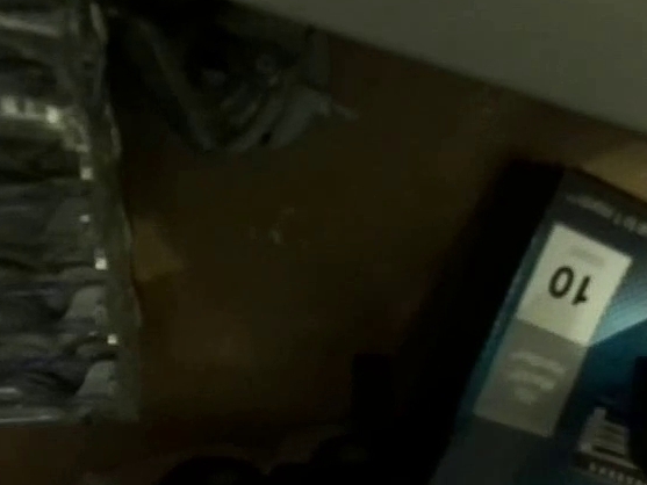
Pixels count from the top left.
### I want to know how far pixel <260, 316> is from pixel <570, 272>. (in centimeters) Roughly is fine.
About 6 cm.

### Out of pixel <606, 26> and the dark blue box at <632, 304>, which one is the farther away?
The dark blue box at <632, 304>.

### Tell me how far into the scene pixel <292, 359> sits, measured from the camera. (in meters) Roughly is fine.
About 0.17 m.

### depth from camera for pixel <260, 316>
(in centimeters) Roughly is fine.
About 17 cm.

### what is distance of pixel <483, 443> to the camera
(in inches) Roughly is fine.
About 6 in.

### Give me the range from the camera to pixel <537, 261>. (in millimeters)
About 140 mm.

